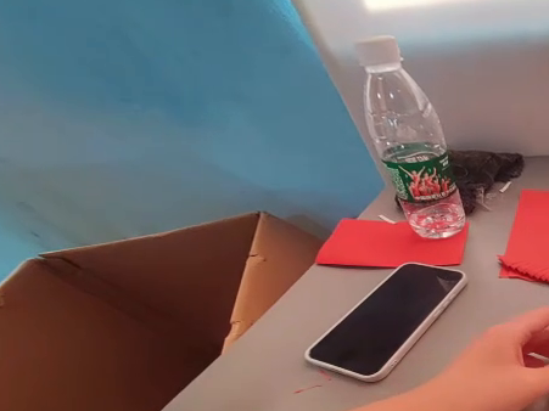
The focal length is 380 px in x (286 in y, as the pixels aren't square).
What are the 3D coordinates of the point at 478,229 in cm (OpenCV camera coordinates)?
(20.0, 1.8, 40.9)

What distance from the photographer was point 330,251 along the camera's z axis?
0.443 m

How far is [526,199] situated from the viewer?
0.432 meters

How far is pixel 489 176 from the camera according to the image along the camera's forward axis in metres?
0.487

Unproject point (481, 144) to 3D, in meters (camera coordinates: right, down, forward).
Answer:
(0.262, -0.135, 0.543)

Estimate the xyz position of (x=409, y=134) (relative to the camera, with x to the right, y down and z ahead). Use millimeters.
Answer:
(107, -90, 367)

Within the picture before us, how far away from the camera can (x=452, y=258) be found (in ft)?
1.224

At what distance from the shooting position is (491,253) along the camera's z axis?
1.166 ft

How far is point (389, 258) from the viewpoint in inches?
15.90

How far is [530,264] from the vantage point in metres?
0.307

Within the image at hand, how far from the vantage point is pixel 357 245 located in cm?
44.4

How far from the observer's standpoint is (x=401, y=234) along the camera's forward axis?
0.451 m
